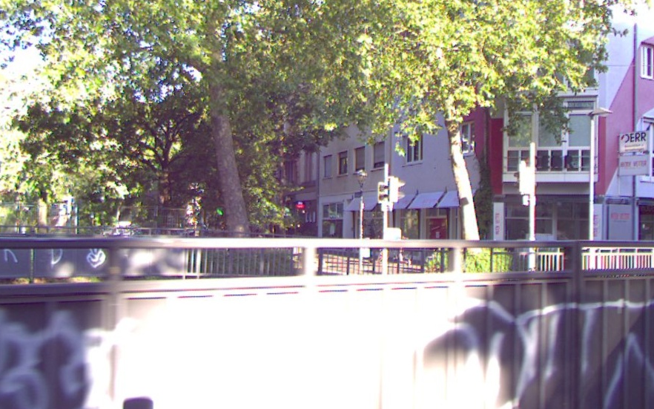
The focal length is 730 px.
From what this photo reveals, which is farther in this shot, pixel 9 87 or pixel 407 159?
pixel 9 87

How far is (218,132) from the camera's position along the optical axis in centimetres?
2052

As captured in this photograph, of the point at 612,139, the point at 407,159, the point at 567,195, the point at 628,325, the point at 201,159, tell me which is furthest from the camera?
the point at 407,159

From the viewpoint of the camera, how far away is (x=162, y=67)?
27529 mm

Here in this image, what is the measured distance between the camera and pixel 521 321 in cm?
315

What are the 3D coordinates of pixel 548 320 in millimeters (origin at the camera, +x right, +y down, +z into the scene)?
(964, 488, 3283)

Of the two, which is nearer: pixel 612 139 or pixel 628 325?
pixel 628 325

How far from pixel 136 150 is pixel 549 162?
17436mm

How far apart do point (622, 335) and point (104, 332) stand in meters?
6.41

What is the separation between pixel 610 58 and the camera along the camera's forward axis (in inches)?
1237

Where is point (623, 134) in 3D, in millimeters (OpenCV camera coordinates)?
(12125, -2760, 31062)

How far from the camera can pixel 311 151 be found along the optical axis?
52.8m

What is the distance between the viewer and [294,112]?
4524 cm

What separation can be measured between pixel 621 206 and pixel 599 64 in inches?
314

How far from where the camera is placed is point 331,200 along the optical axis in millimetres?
48498

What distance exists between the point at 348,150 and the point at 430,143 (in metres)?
10.6

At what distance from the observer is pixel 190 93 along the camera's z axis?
30.4m

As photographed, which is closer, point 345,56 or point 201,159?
point 345,56

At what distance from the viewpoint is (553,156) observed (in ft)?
99.2

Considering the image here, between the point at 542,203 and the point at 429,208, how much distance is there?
20.1ft

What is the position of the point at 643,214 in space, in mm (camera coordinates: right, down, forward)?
(15722, 458, 37749)

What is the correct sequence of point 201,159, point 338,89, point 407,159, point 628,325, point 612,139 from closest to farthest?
point 628,325 < point 338,89 < point 201,159 < point 612,139 < point 407,159

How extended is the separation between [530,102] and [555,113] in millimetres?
1827
